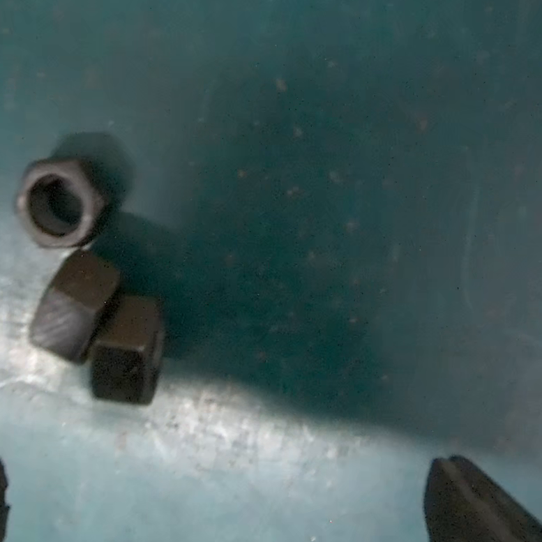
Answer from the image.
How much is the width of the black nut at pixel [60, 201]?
0.8 in
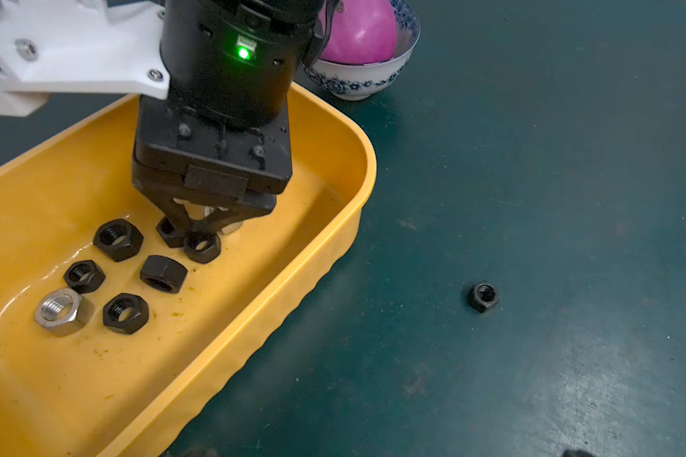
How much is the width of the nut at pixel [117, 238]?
1.1 in
